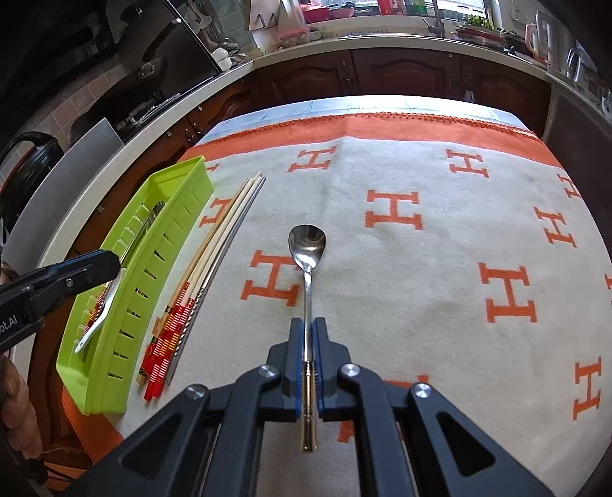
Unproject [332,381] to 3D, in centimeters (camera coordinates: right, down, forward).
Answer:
(0.9, 4.2, 7.5)

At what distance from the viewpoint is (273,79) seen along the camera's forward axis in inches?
25.99

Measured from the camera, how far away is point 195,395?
0.205 feet

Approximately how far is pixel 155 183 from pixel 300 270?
27.5 cm

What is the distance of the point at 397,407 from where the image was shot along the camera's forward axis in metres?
0.06

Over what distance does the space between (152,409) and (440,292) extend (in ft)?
0.77

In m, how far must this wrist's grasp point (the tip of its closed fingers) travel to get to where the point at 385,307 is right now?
0.05

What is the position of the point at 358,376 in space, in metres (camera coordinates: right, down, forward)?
(0.018, 0.040, 0.075)

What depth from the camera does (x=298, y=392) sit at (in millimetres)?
73

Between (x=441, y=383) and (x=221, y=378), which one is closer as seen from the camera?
(x=441, y=383)

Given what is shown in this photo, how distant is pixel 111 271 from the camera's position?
108 mm

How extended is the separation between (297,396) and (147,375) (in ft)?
0.52

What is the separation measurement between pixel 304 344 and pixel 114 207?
46.4 centimetres

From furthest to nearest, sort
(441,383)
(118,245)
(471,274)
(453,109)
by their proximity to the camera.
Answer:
(453,109)
(118,245)
(471,274)
(441,383)

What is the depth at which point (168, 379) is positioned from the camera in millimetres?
141

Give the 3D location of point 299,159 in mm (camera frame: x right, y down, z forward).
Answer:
(-9, -121, 254)

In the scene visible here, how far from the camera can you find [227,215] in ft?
0.73

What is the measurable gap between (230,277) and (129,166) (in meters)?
0.38

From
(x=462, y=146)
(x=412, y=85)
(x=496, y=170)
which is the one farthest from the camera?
(x=412, y=85)

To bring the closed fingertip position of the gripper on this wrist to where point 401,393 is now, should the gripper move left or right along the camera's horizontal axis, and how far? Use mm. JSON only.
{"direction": "right", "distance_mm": 32}

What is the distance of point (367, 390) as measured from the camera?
0.07m

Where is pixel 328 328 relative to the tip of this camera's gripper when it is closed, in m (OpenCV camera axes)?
(0.012, 0.004, 0.012)

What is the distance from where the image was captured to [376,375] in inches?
2.96

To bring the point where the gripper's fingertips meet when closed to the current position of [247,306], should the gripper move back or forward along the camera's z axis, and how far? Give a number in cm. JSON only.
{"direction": "forward", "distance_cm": 3.6}

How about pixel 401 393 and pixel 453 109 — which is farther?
pixel 453 109

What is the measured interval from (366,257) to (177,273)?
175mm
